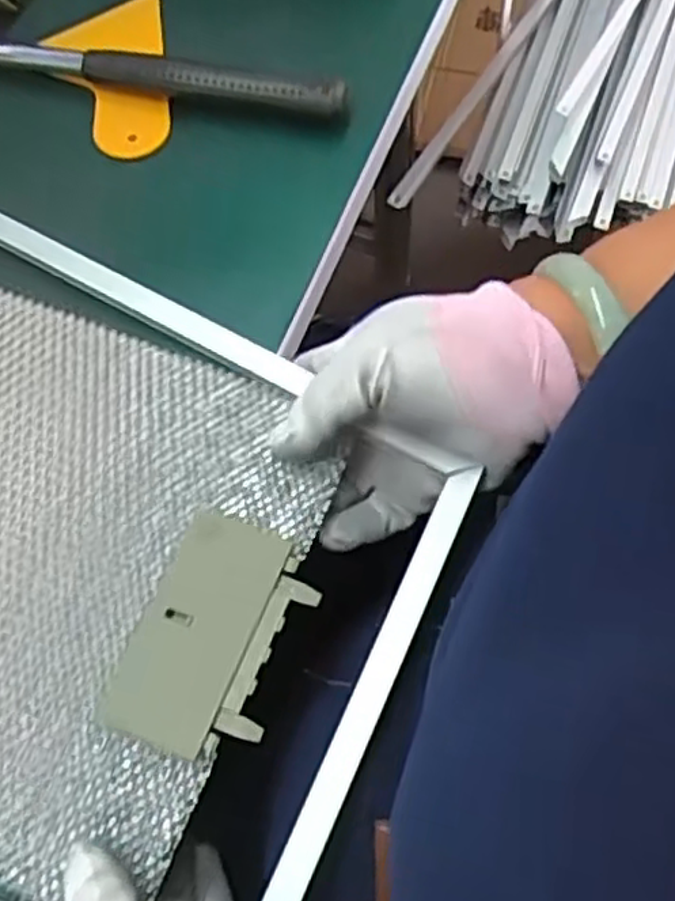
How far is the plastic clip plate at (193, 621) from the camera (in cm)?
31.7
